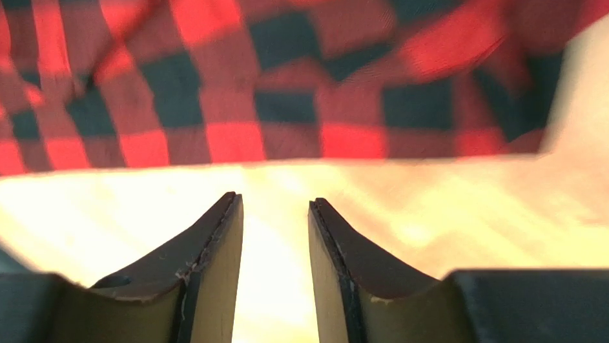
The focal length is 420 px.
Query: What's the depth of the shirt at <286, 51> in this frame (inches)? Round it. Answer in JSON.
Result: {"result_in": 9}
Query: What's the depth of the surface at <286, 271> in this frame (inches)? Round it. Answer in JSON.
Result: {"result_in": 12}
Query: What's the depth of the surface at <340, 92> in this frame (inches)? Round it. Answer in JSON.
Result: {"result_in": 9}
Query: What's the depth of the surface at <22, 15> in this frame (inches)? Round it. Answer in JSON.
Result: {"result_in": 11}
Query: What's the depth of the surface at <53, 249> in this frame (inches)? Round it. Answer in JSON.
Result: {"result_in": 15}
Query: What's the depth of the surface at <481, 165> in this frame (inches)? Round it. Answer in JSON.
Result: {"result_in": 9}
